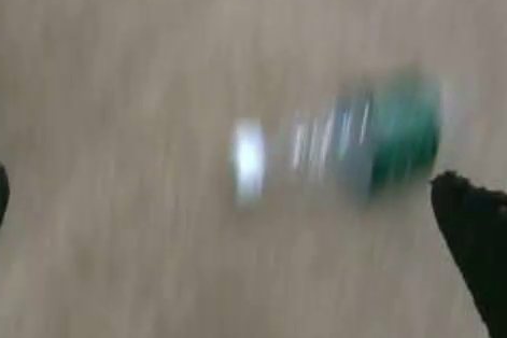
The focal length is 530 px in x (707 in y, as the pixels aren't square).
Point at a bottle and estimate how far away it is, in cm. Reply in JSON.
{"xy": [372, 141], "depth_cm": 36.6}
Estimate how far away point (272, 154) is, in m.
0.40
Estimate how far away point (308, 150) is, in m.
0.41
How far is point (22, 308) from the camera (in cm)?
33.1
